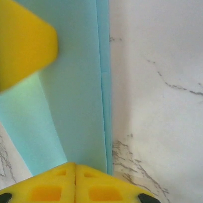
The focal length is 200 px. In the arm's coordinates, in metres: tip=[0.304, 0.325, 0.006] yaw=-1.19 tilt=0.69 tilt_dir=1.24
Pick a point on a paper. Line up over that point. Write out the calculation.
Paper: at (75, 77)
Where the gripper would land: (79, 172)
Gap right in the image ≈ -0.001 m
Gap up in the image ≈ 0.047 m
Image right, in the arm's axes = (cos(yaw), sin(yaw)) = (cos(-1.19), sin(-1.19)) = (0.372, -0.928)
Image up, in the arm's axes = (-sin(yaw), cos(yaw)) = (0.928, 0.372)
Move = gap right * image right + gap up * image up = -0.001 * (0.372, -0.928) + 0.047 * (0.928, 0.372) = (0.043, 0.018) m
New position = tip + move = (0.304, 0.325) + (0.043, 0.018) = (0.347, 0.343) m
Length of the move = sqrt(0.043^2 + 0.018^2) = 0.047 m
Lined up to begin with (within 0.02 m)? 0.047 >= 0.02, so no
